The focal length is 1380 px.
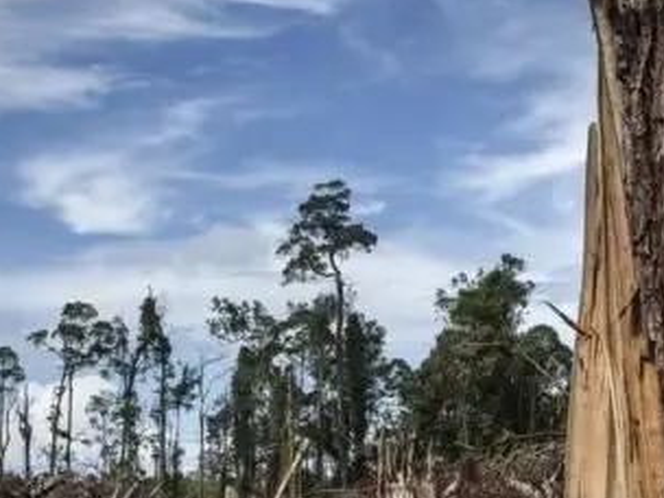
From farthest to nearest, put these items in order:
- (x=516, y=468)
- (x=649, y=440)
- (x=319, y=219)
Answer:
(x=319, y=219) > (x=516, y=468) > (x=649, y=440)

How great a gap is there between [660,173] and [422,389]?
1018 inches

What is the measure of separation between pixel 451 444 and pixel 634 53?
78.8 ft

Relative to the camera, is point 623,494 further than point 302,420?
No

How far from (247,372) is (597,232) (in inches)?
1327

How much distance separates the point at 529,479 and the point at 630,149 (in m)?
5.15

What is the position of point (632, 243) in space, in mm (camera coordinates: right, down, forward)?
(1300, -23, 5911)

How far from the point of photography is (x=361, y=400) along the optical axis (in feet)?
124

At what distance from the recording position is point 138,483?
11.9 meters

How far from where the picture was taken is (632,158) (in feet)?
19.5

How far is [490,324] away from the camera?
32756 mm

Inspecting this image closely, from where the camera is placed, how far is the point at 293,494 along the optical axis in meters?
9.41

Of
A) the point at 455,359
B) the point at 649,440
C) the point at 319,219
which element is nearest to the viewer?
the point at 649,440

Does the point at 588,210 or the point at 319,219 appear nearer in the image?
the point at 588,210

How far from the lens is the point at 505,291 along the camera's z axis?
33.9 meters

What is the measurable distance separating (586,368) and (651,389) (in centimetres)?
39

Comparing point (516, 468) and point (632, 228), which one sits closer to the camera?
point (632, 228)

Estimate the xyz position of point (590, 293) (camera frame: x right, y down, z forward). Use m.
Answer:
(1.16, 0.20, 6.15)

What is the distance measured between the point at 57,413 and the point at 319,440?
7.30 metres

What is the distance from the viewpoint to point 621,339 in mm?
5933

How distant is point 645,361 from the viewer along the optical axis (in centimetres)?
584

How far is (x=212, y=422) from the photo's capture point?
40853 millimetres

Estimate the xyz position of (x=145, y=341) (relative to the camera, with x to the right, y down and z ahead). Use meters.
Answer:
(-5.44, 2.71, 40.51)
